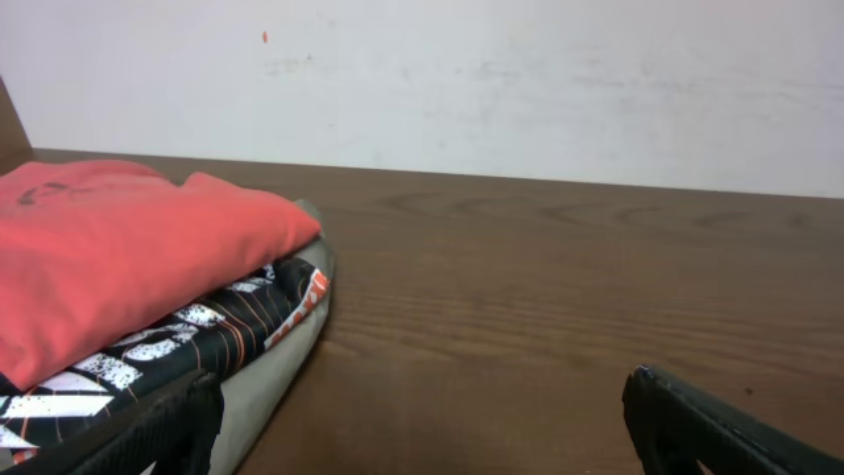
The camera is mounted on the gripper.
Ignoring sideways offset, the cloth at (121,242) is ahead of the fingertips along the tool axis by 14.9 cm.
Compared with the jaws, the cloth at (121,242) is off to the left.
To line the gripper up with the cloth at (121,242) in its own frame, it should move 17.6 cm left and 3.9 cm down.
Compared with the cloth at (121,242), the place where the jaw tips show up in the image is lower.
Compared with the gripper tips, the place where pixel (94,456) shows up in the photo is lower.
